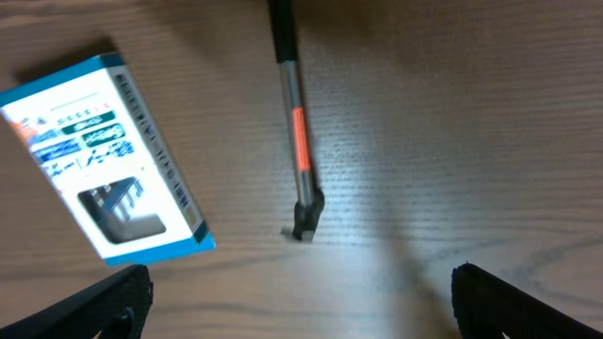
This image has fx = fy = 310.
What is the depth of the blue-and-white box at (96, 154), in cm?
19.7
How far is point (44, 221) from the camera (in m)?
0.245
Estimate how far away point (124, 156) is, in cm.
19.1
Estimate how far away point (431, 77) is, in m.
0.181
